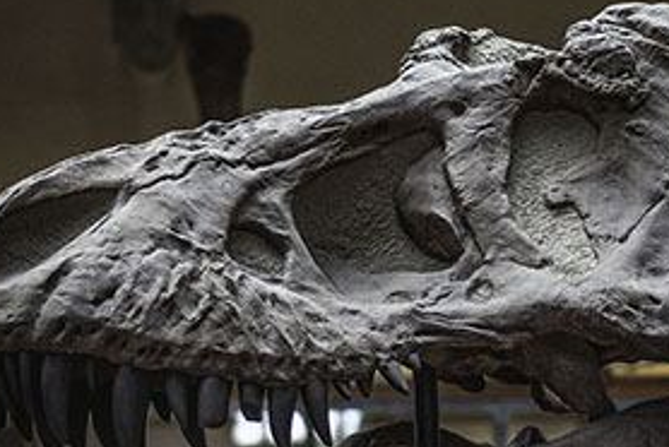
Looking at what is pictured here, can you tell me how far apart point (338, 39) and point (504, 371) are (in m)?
6.75

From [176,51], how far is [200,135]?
6495 mm

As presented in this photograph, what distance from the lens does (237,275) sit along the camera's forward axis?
3.22m

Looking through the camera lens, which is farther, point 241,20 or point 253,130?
point 241,20

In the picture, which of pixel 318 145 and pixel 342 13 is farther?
pixel 342 13

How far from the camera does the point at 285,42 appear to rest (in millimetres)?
10116

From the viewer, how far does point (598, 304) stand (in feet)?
11.0

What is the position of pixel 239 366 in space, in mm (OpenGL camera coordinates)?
(-121, -182, -3143)

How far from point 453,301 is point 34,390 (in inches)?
23.0

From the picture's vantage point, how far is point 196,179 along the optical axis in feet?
10.8

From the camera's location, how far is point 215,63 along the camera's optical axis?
378 inches

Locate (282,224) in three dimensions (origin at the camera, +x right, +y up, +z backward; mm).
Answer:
(-69, -2, -3325)

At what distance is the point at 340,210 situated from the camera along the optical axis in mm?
3432

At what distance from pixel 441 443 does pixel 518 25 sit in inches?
271

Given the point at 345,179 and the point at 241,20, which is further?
the point at 241,20

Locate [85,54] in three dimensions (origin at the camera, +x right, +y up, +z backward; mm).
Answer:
(-986, 671, -9861)

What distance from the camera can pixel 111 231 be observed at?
3198mm

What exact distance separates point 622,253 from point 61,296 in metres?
0.81

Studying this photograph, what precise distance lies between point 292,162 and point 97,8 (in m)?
6.61

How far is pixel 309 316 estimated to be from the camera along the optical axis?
3.23 meters

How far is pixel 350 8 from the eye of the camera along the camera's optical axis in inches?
403
